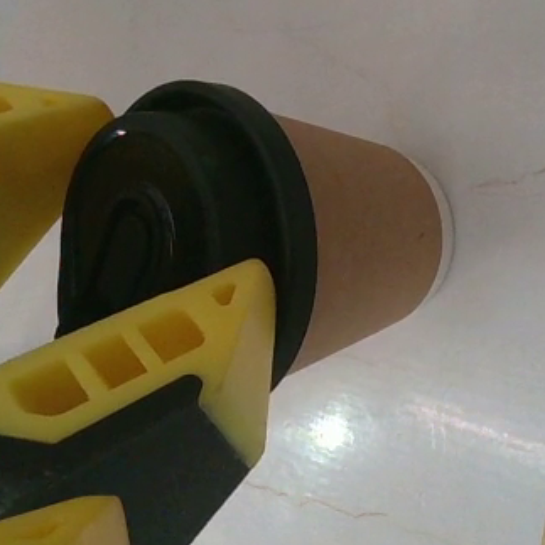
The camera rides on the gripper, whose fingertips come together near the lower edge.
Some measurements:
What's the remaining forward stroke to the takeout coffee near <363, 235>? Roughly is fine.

10 centimeters

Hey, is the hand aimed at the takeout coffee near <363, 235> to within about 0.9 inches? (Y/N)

Y

